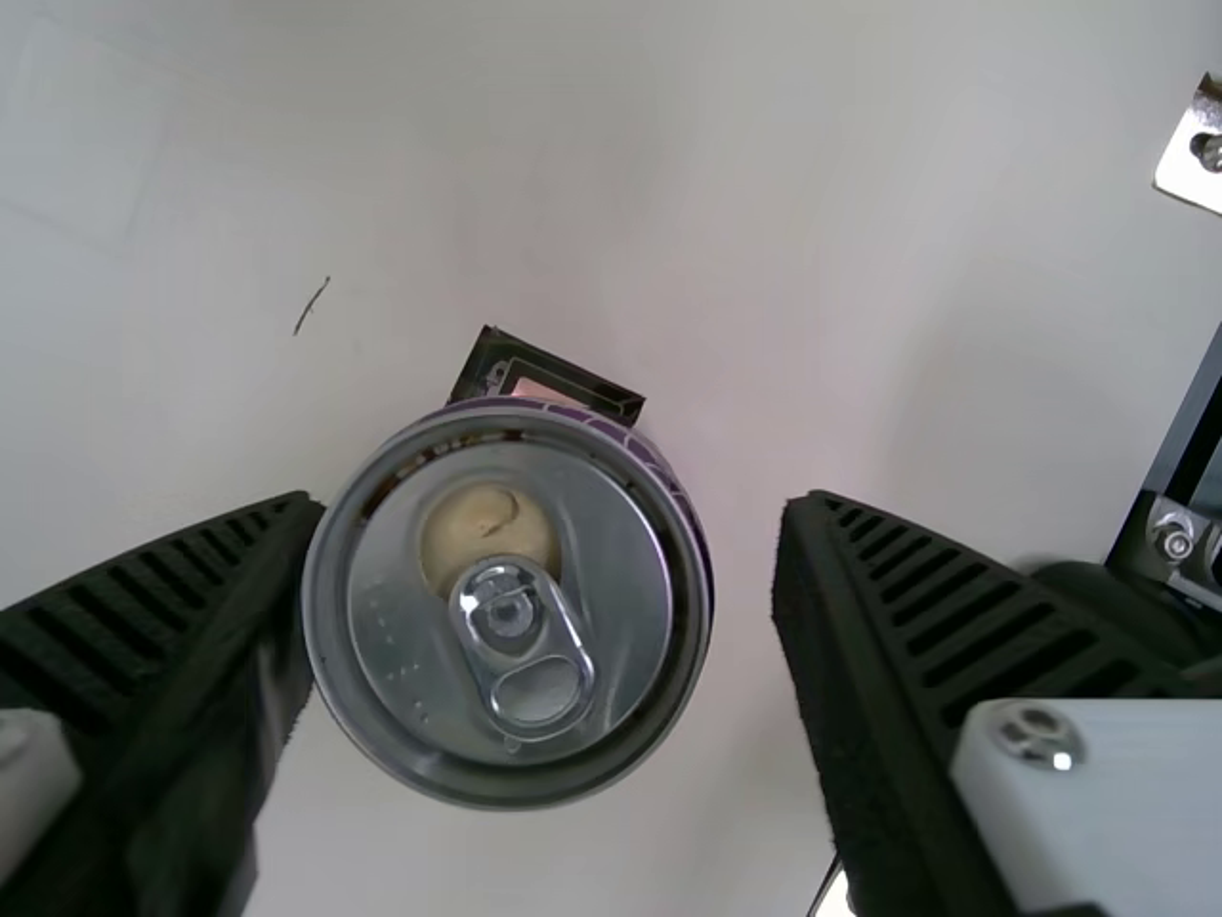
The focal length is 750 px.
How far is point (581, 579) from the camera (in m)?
0.105
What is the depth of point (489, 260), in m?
0.247
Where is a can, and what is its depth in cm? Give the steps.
Position in the image: (506, 581)
Opposite edges: (507, 398), (507, 809)
Span in pixels = 809 - 398 = 411 px
Physical span: about 5.7 cm
Distance from the camera = focal length * physical span / span in pixels = 750 * 5.7 / 411 = 10.4 cm
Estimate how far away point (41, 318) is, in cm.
25.0
